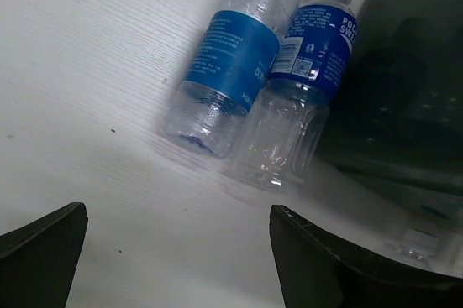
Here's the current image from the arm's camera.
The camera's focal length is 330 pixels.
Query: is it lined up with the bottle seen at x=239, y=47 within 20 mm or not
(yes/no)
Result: No.
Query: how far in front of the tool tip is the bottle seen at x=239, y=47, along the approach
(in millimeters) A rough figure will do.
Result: About 154 mm, forward only.
